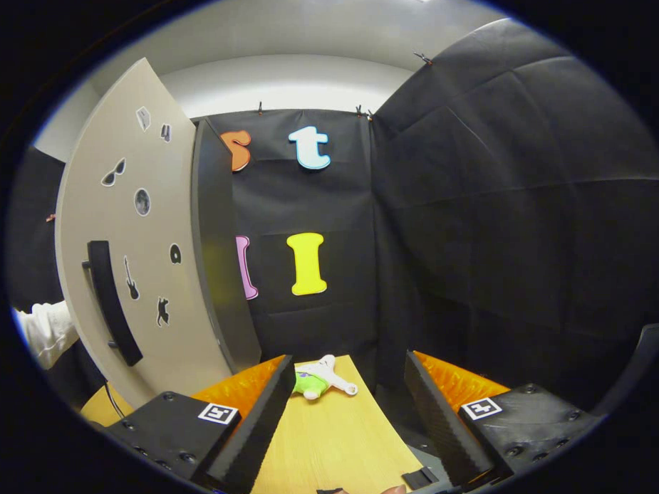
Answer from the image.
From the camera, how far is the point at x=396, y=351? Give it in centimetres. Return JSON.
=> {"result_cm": 95.3}
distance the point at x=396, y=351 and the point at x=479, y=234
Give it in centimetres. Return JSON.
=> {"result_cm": 75.4}
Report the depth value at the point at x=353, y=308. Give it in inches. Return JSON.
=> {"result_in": 42.3}
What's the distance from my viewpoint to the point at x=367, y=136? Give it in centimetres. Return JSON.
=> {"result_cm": 107.4}
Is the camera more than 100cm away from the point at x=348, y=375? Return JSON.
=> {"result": false}
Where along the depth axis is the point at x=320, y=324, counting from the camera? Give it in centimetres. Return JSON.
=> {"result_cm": 103.2}
